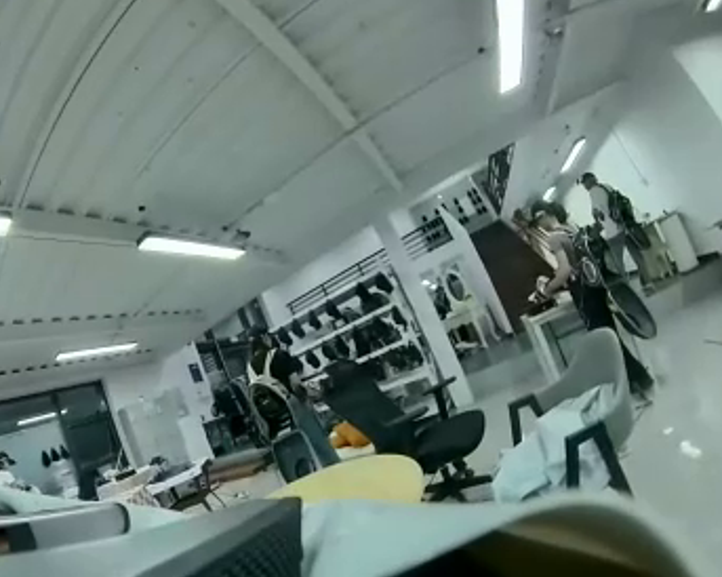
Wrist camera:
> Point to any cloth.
548,449
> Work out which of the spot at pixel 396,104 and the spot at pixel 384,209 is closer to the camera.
spot at pixel 396,104
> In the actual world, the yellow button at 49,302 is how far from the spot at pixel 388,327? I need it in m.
Yellow button not found.
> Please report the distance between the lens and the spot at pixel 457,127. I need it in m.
3.51
